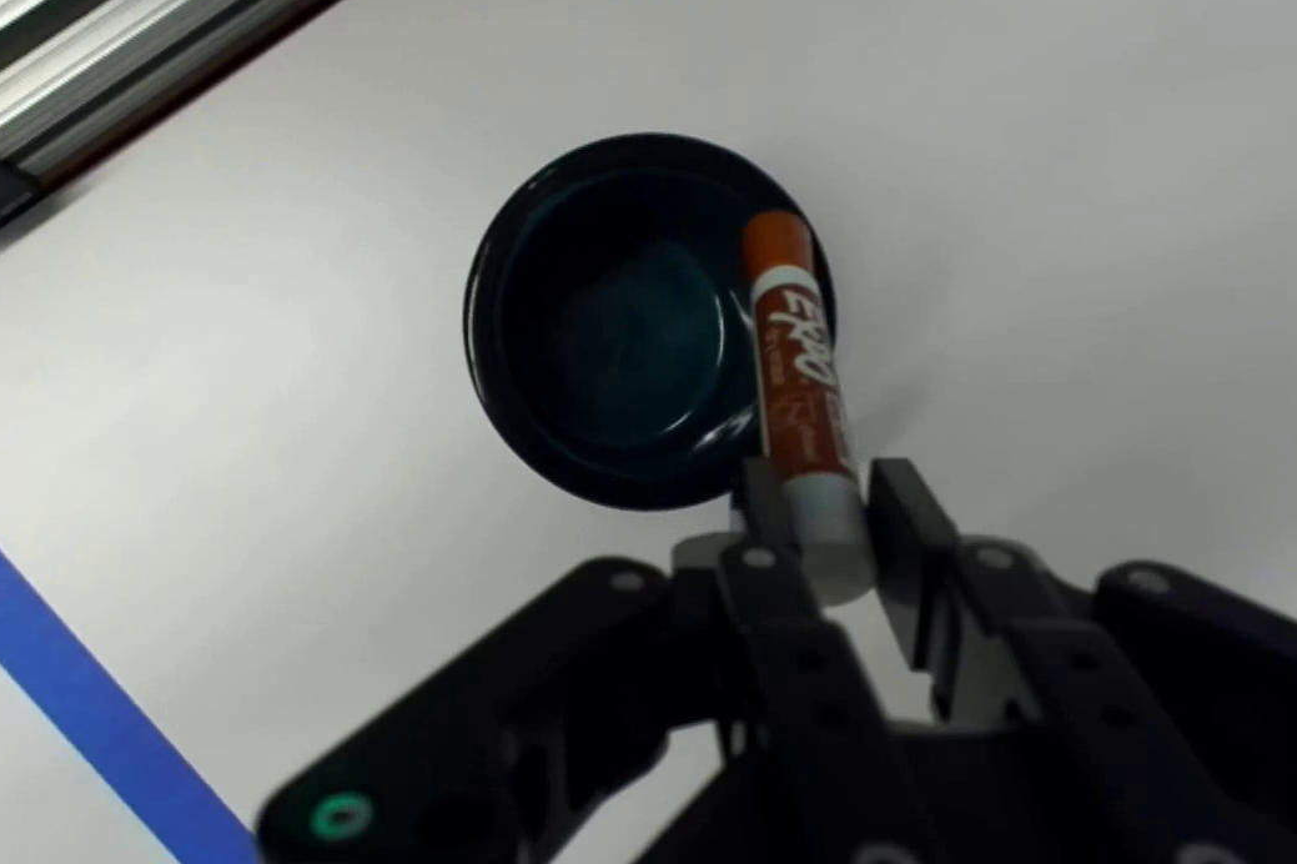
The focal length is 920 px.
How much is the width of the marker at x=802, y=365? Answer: about 0.017 m
